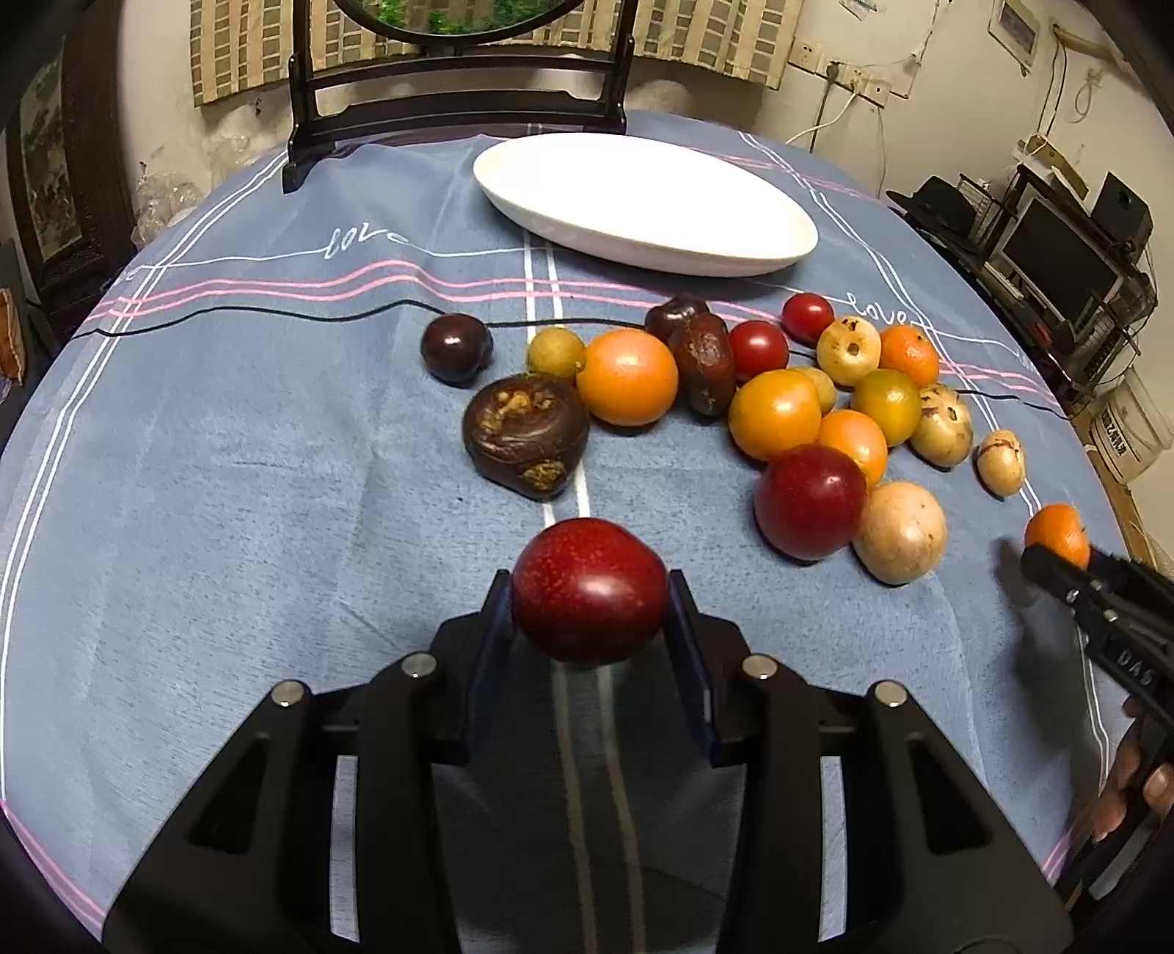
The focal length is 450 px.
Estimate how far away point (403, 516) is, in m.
0.141
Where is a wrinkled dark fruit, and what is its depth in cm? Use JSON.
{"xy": [525, 435], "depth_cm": 14.4}
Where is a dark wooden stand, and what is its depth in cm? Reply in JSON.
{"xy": [456, 96], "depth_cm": 34.0}
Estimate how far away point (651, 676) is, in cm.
12.2
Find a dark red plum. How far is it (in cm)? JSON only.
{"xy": [589, 591], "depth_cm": 9.7}
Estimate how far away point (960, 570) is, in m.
0.154
